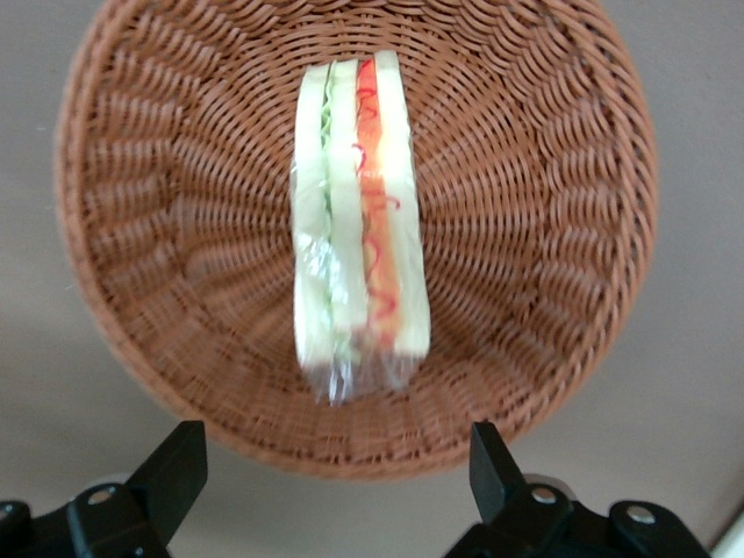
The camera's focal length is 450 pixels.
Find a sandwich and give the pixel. <355, 222>
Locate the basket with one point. <548, 233>
